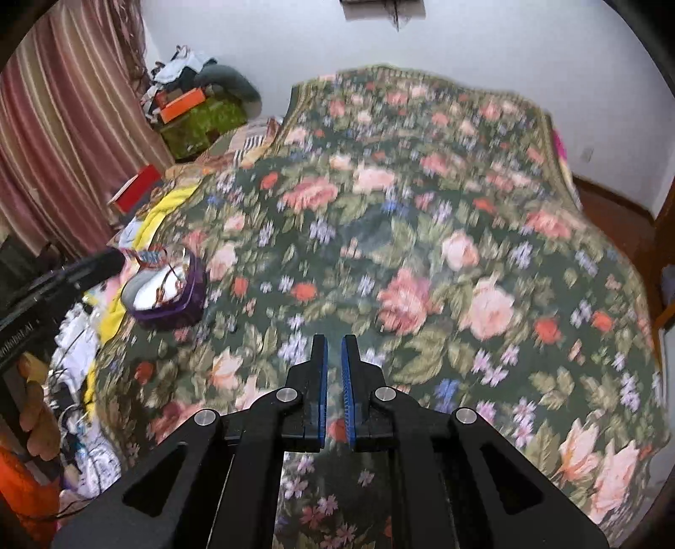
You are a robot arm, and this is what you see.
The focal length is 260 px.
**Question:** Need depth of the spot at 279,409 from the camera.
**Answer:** Looks like 79 millimeters.

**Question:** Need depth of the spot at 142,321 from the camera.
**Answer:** Looks like 212 millimeters.

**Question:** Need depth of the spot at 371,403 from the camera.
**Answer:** Looks like 78 millimeters.

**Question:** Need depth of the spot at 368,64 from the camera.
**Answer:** Looks like 1059 millimeters.

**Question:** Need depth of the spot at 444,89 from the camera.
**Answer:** Looks like 519 millimeters.

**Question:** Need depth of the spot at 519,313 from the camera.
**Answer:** Looks like 143 millimeters.

